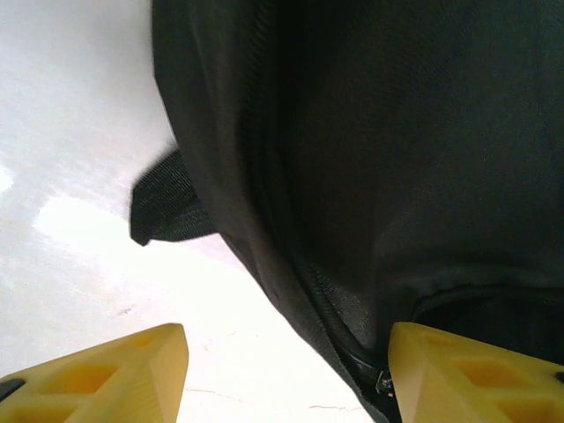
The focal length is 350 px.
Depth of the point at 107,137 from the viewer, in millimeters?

Looks like 161 mm.

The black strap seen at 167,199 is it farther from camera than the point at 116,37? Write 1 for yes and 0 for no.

1

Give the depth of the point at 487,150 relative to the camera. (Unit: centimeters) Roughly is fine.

Its depth is about 18 cm.

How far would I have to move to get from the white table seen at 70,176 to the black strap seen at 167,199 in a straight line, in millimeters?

approx 45 mm

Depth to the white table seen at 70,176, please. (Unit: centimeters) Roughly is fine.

Close to 16 cm.

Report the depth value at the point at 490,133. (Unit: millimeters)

173 mm, roughly.

